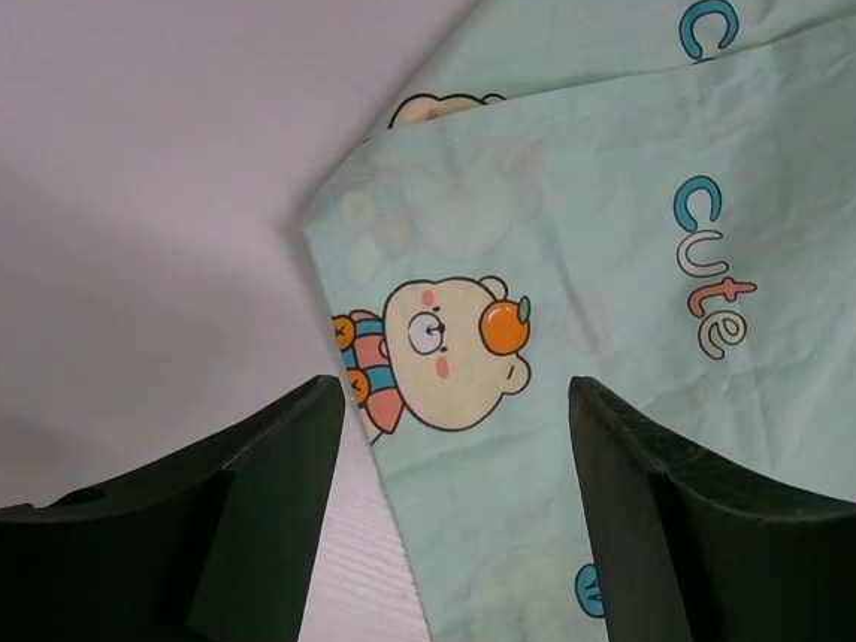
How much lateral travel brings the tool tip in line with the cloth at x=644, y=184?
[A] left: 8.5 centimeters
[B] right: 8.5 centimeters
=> [B] right: 8.5 centimeters
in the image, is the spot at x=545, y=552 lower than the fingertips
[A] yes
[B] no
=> [A] yes
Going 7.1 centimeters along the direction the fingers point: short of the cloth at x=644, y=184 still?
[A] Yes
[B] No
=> [A] Yes
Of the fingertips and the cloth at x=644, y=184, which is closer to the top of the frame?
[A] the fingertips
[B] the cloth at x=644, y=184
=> [B] the cloth at x=644, y=184
